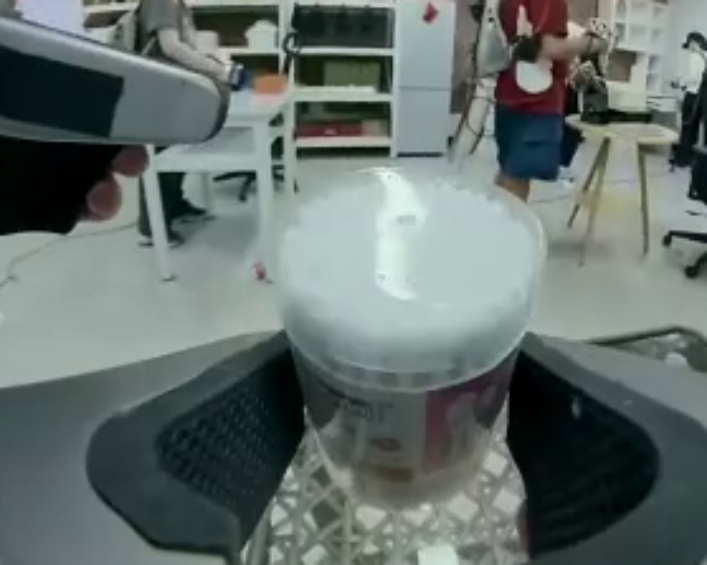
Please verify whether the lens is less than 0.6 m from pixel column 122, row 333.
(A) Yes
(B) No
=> B
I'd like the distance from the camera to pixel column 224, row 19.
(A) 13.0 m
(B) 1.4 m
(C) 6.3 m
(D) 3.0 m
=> D
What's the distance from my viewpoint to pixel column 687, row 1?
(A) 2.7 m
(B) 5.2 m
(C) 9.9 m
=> A
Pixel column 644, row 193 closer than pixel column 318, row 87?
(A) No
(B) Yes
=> B
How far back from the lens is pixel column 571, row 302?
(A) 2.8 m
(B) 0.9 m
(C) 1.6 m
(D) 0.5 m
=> C
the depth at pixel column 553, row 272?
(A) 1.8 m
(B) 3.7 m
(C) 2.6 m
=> A
